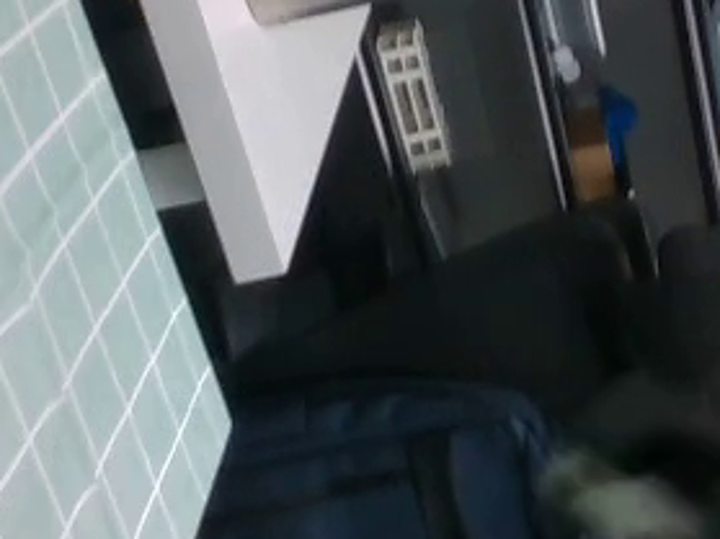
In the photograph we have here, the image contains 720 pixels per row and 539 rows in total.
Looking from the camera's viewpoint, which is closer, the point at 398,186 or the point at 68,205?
the point at 68,205

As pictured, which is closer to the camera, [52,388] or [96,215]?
[52,388]

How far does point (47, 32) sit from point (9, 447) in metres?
0.202

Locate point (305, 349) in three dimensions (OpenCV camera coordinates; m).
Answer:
(-0.060, 0.089, 1.718)

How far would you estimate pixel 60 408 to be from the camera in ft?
1.941

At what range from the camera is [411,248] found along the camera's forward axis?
2563mm

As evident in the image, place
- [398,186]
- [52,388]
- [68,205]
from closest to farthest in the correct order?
[52,388] < [68,205] < [398,186]

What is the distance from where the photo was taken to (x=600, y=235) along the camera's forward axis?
78.11 inches

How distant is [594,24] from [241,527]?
133.2 cm

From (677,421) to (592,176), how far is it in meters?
2.501

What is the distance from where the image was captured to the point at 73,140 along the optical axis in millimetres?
663

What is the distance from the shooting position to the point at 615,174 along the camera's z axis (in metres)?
2.681

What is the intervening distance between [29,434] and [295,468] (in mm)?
1033

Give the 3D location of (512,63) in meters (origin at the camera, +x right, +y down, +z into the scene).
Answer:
(0.259, -0.352, 2.649)

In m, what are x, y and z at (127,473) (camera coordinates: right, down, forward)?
(-0.096, 0.084, 0.645)

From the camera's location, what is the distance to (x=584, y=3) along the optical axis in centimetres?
261.5

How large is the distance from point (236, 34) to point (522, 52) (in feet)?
5.641

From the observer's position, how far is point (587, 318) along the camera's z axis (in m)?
1.821

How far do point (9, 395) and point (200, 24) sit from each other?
40.7cm

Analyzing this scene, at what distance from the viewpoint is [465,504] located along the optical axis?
1.580 meters

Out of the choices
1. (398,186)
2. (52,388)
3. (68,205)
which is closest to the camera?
(52,388)

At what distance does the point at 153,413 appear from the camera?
2.256 ft

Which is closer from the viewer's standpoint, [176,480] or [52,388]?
[52,388]
